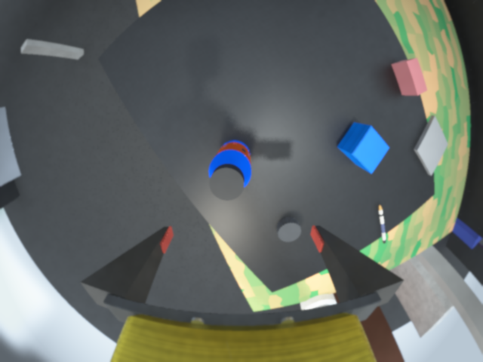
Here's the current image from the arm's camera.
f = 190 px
Question: what sideways move puts the gripper in line with the pencil at (382,224)?
Answer: right 271 mm

Question: what sideways move puts the gripper in line with the tile at (431,145)?
Answer: right 358 mm

Question: what sideways move puts the gripper in line with the cap at (288,229)?
Answer: right 72 mm

Question: what sideways move puts the gripper in line with the bottle at (229,172)?
Answer: left 11 mm

Question: what sideways move puts the gripper in line with the block at (410,77)?
Answer: right 248 mm

Question: what sideways move puts the gripper in line with the block at (364,146)?
Answer: right 153 mm

